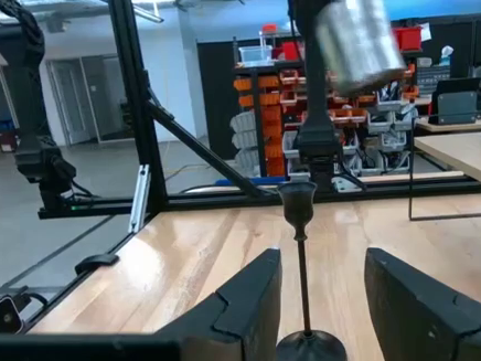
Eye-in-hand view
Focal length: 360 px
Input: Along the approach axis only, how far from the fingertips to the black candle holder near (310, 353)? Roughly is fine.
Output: Around 6 in.
